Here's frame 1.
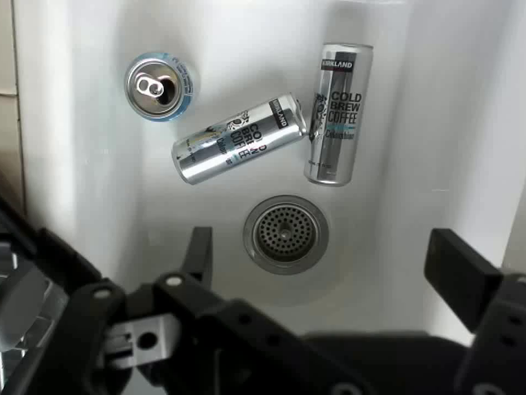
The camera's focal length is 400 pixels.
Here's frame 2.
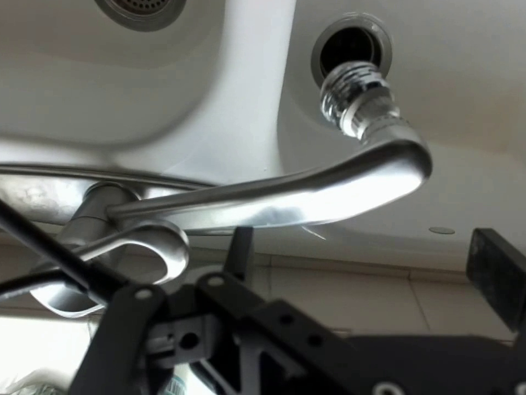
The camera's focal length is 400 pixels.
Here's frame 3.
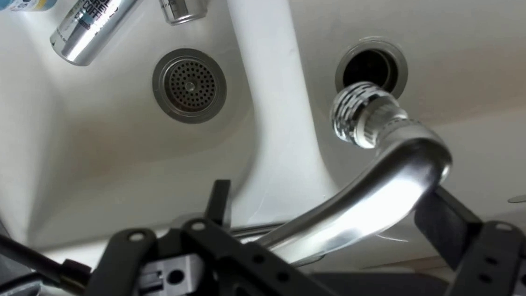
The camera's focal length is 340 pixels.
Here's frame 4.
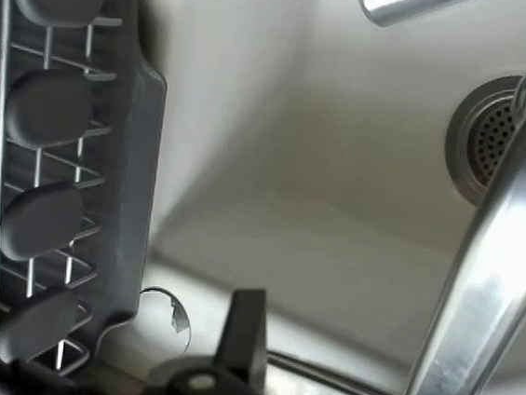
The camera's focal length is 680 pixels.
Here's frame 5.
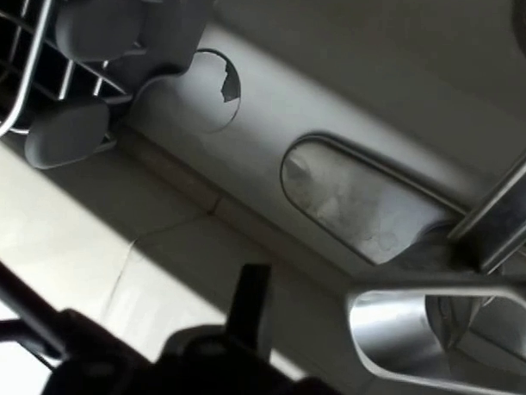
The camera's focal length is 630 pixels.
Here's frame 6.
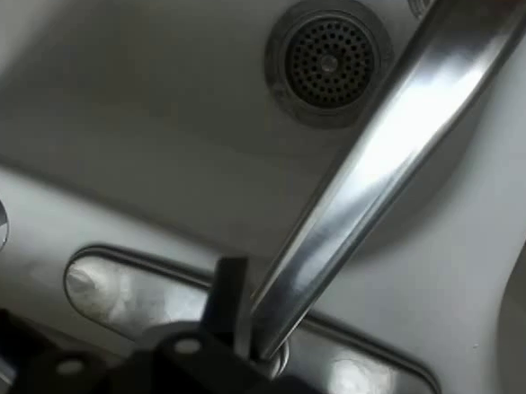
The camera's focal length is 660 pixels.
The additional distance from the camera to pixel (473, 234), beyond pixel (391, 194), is 15.1 cm.
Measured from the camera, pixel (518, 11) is 18.1 cm away.
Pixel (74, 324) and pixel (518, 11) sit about 35.8 cm from each other.
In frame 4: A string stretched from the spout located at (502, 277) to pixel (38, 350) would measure 28.8 cm.
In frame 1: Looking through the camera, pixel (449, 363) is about 8.9 cm away.
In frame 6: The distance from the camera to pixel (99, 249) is 42.9 cm.
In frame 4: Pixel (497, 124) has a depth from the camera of 55.3 cm.
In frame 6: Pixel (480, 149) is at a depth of 37.8 cm.
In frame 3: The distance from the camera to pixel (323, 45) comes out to 55.0 cm.
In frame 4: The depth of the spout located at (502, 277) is 19.2 cm.
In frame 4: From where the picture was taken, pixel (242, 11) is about 51.0 cm away.
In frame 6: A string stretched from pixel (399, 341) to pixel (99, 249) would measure 19.9 cm.
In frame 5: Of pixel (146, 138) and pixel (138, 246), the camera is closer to pixel (138, 246).
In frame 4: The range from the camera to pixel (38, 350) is 39.4 cm.
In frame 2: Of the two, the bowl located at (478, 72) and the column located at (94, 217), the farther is the bowl.
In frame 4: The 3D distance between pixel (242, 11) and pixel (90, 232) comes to 20.3 cm.
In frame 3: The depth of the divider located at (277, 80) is 32.4 cm.
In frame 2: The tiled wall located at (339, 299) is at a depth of 40.7 cm.
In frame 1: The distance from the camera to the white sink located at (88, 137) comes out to 34.2 cm.
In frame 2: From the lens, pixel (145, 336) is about 9.4 cm away.
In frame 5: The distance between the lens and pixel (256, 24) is 43.0 cm.
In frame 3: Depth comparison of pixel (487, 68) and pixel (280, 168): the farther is pixel (487, 68).
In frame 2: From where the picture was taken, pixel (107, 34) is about 50.3 cm away.
